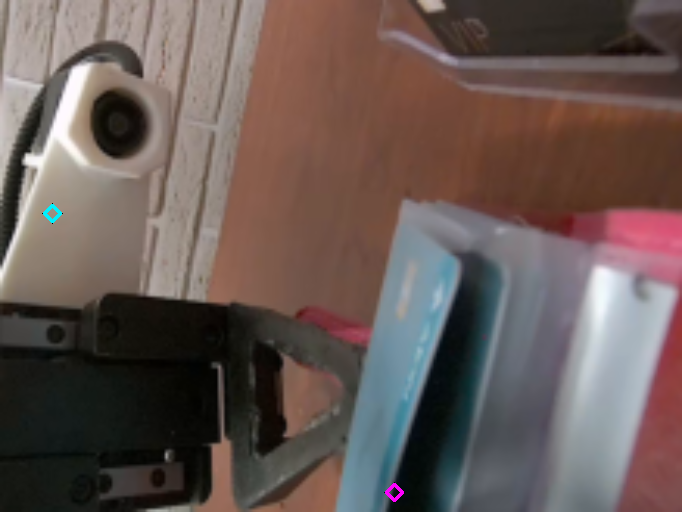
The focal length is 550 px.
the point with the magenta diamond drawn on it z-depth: 95 millimeters.
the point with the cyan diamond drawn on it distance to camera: 166 millimeters.
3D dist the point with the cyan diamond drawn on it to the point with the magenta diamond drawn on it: 134 millimeters.
